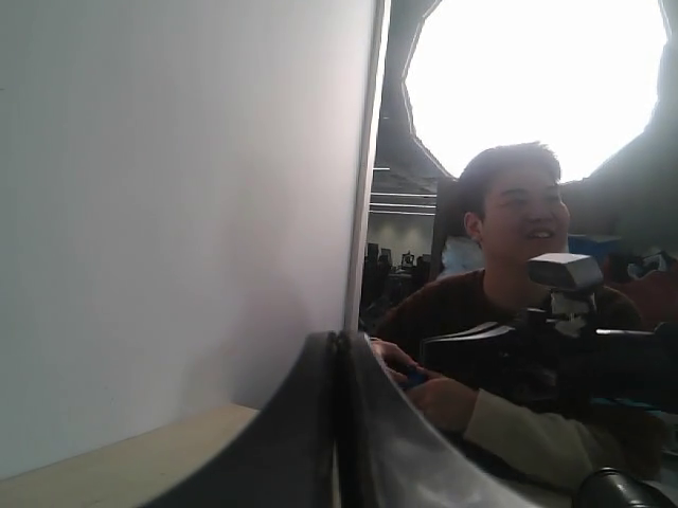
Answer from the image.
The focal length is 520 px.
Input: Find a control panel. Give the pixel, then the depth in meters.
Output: I can't see the control panel here.
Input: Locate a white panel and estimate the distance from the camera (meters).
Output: (180, 212), 1.0 metres
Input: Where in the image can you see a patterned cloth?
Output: I can't spot any patterned cloth.
